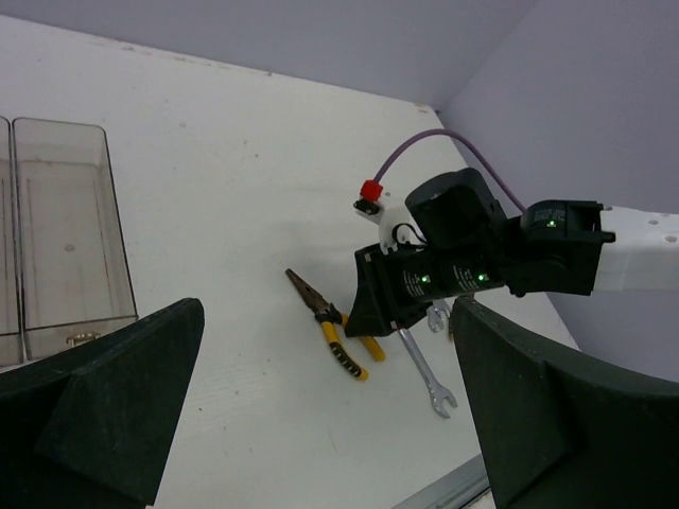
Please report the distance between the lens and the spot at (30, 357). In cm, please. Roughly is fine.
Maybe 33 cm.
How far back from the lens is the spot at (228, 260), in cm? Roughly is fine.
Close to 49 cm.
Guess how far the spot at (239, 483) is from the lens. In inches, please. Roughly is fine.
The camera is 15 in from the spot at (239, 483).
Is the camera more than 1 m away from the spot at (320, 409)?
No
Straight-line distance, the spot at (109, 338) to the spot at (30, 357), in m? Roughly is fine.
It's about 0.31 m.
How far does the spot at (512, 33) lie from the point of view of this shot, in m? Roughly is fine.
Depth: 0.89 m.
